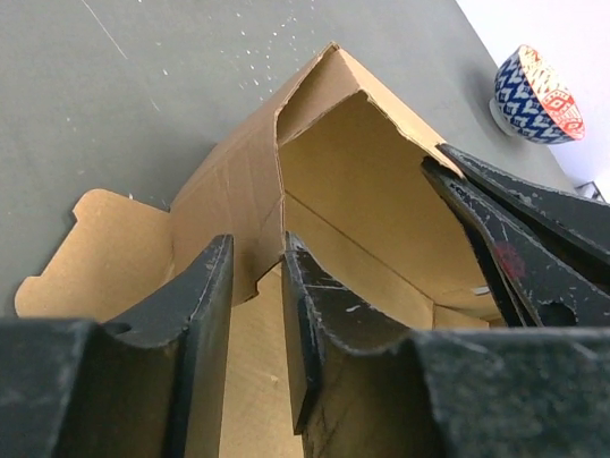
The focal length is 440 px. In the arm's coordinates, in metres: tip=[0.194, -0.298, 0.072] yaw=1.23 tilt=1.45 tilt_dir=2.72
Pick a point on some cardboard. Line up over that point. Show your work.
Cardboard: at (321, 166)
Where the gripper would land: (255, 243)
Offset right in the image ≈ 0.051 m
Offset up in the image ≈ 0.062 m
Image right, in the arm's axes = (cos(yaw), sin(yaw)) = (cos(1.23), sin(1.23)) = (0.334, 0.942)
Image up, in the arm's axes = (-sin(yaw), cos(yaw)) = (-0.942, 0.334)
Move = offset right * image right + offset up * image up = 0.051 * (0.334, 0.942) + 0.062 * (-0.942, 0.334) = (-0.041, 0.069) m
Goal = tip + move = (0.194, -0.298) + (-0.041, 0.069) = (0.153, -0.229) m
Distance to move = sqrt((-0.041)^2 + 0.069^2) = 0.080 m
Lined up already (within 0.02 m)? 0.080 >= 0.02, so no
